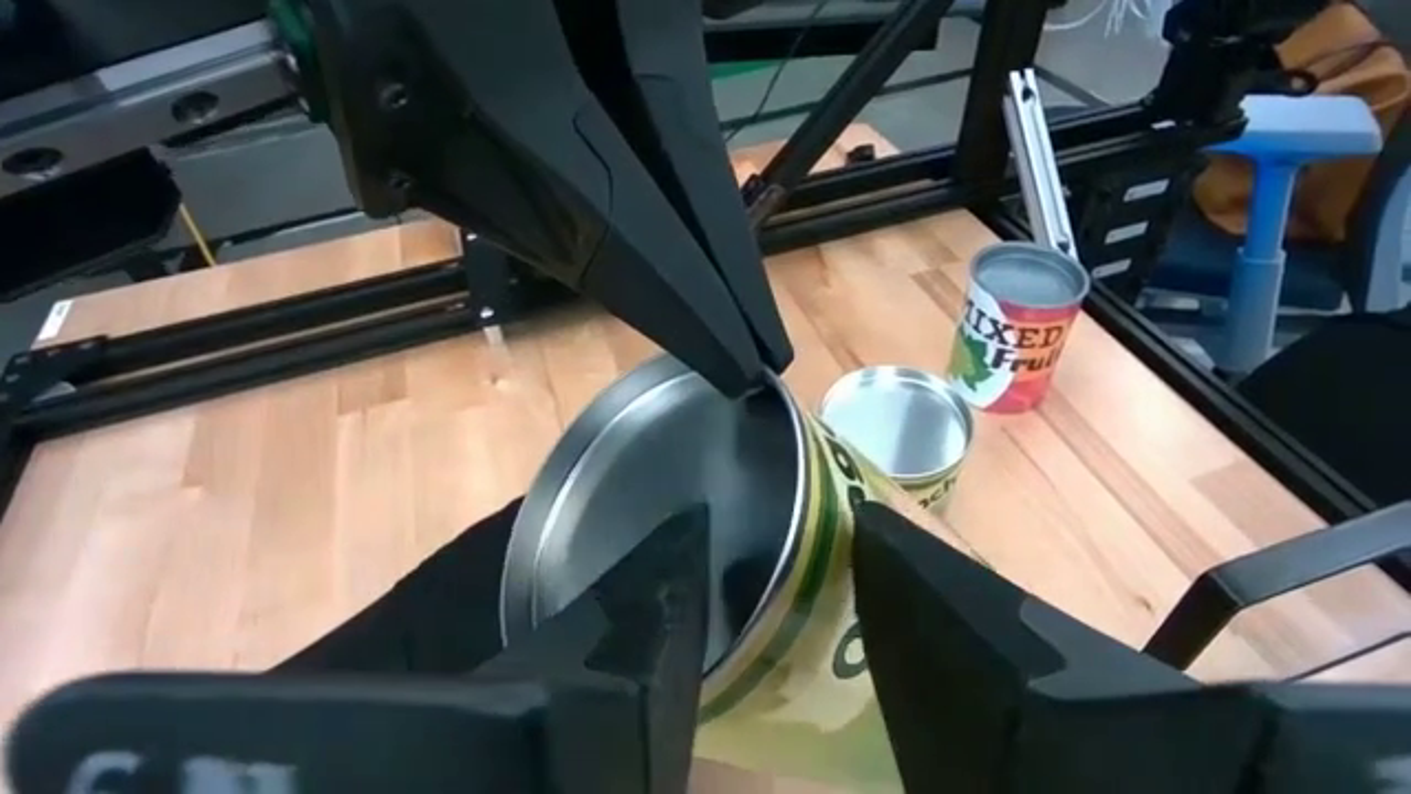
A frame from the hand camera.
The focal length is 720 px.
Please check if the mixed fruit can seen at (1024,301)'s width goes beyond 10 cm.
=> no
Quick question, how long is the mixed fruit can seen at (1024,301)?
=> ~10.0 cm
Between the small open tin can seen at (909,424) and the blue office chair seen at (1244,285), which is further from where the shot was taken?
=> the blue office chair
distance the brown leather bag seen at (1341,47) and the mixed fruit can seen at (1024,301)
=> ~75.8 cm
